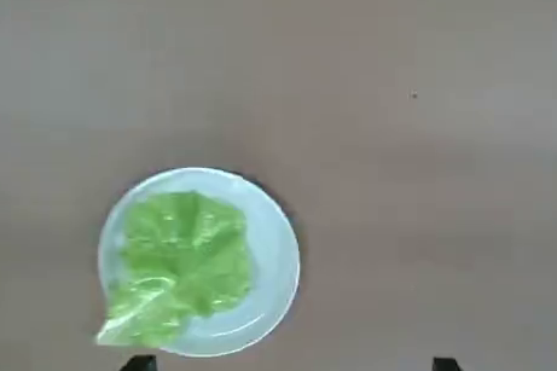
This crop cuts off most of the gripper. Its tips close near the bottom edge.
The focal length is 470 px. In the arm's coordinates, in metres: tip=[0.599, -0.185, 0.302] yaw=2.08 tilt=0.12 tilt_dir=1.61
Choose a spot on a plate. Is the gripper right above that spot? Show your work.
Plate: at (274, 259)
Going straight down, the gripper lands at: (285, 208)
Error right in the image ≈ -0.011 m
Error up in the image ≈ -0.049 m
Image right, in the arm's axes = (cos(yaw), sin(yaw)) = (cos(2.08), sin(2.08)) = (-0.487, 0.873)
Image up, in the arm's axes = (-sin(yaw), cos(yaw)) = (-0.873, -0.487)
Move = error right × image right + error up × image up = -0.011 × (-0.487, 0.873) + (-0.049) × (-0.873, -0.487) = (0.048, 0.014) m
New position = tip + move = (0.599, -0.185) + (0.048, 0.014) = (0.647, -0.171) m
Distance to move = √(0.048² + 0.014²) = 0.050 m
Lined up (within 0.02 m)? 0.050 ≥ 0.02, so no
